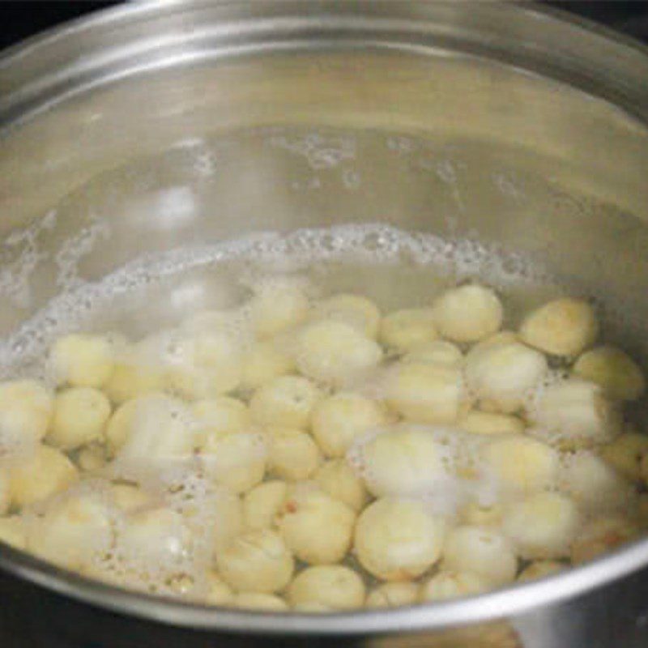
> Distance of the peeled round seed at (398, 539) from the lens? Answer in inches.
13.3
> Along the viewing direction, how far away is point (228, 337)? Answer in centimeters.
40.7
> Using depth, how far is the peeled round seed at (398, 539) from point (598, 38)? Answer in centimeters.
10.3
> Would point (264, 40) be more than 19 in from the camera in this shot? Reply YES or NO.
NO
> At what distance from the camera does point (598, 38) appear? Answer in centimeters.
36.9
